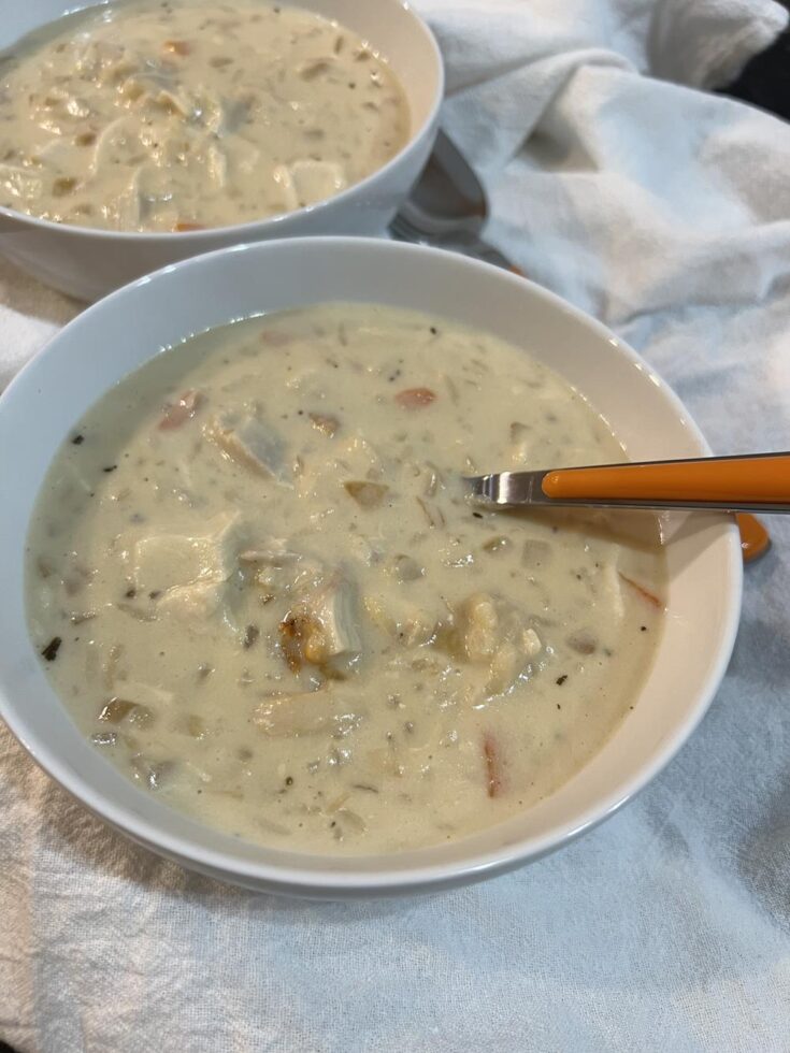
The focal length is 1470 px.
the shredded chicken piece @ (304,713) width (real) - 0.8cm.
real length of the shredded chicken piece @ (304,713) - 2.2cm.
the chicken chunk @ (190,568) breadth - 1.9cm.
measured depth of the diced carrot piece @ (492,765) - 29.6cm.
